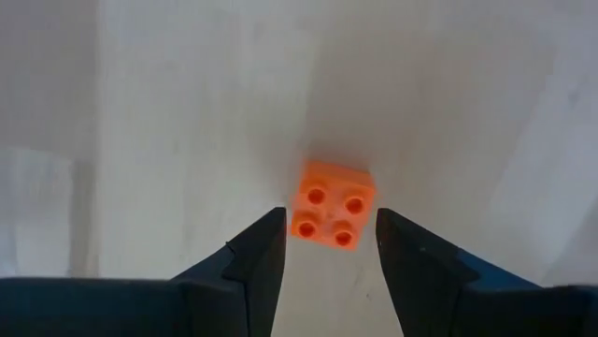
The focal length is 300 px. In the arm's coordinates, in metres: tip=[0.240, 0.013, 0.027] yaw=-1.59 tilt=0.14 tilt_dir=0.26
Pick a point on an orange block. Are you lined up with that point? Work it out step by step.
Orange block: pixel (334, 206)
Where the gripper would land: (327, 206)
Error right in the picture ≈ 0.003 m
Error up in the picture ≈ 0.000 m
Picture right, in the arm's axes = (cos(yaw), sin(yaw)) = (cos(-1.59), sin(-1.59)) = (-0.019, -1.000)
Picture up, in the arm's axes = (-sin(yaw), cos(yaw)) = (1.000, -0.019)
Move = error right · picture right + error up · picture up = 0.003 · (-0.019, -1.000) + 0.000 · (1.000, -0.019) = (0.000, -0.003) m
Goal = tip + move = (0.240, 0.013) + (0.000, -0.003) = (0.240, 0.010) m
Distance to move = √(0.000² + (-0.003)²) = 0.003 m
Lined up (within 0.02 m)? 0.003 < 0.02, so yes
